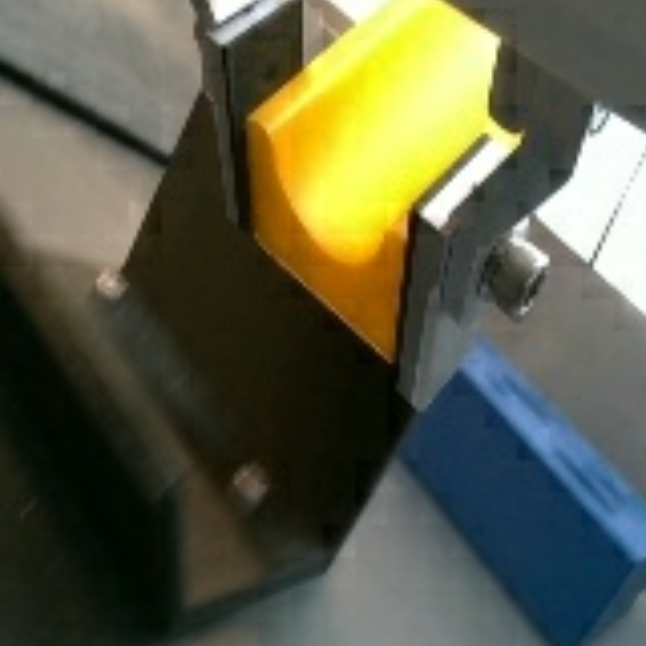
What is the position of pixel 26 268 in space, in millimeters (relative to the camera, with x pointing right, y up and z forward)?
(-59, 8, 124)

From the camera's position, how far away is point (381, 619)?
0.202 m

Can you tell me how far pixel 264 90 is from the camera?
0.469 ft

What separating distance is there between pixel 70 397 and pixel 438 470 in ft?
0.781

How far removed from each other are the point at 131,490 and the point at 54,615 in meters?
0.030

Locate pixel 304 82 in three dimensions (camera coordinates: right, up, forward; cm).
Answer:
(-0.4, 4.0, 14.3)

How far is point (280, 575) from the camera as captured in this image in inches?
6.69

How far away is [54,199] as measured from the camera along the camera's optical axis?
10.83 inches

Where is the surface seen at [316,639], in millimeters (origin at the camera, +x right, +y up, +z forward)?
(-2, -66, 171)

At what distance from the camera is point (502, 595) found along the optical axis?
29.3 centimetres

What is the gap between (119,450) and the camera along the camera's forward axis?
0.107 m

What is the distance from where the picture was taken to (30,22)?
36.5 centimetres

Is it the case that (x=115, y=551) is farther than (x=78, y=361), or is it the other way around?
(x=115, y=551)

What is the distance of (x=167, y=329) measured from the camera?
23.2cm

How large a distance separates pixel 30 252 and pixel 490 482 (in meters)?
0.243

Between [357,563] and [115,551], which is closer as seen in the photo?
[115,551]

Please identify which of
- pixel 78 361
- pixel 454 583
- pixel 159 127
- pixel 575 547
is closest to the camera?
pixel 78 361

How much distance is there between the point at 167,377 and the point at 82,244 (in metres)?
0.080

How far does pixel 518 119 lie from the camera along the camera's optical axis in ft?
0.319

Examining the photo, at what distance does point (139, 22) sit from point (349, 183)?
36.4 cm

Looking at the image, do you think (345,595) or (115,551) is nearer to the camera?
(115,551)

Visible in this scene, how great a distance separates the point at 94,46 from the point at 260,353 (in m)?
0.270

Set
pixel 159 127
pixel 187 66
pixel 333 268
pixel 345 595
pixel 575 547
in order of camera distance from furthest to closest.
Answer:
pixel 187 66 → pixel 159 127 → pixel 575 547 → pixel 345 595 → pixel 333 268
